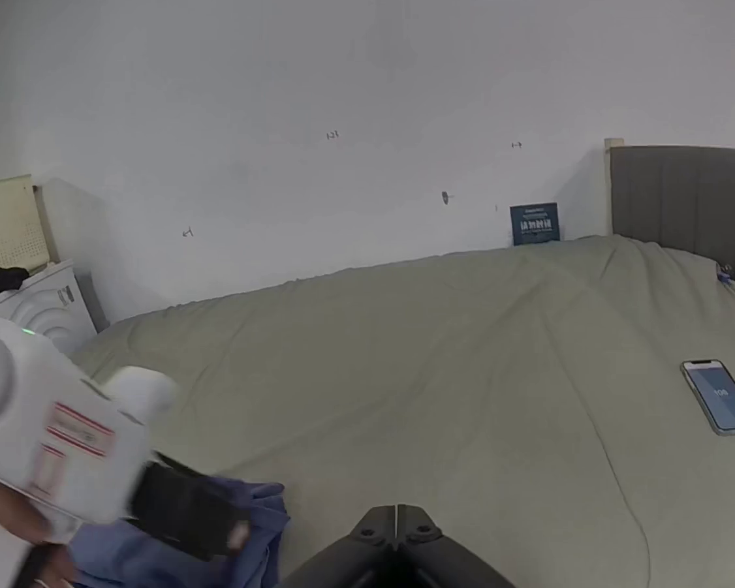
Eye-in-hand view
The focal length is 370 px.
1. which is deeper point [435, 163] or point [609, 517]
point [435, 163]
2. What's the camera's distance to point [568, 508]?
10.2 inches
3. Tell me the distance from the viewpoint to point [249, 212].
52.8 inches
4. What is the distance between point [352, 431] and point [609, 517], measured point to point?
12.0 inches
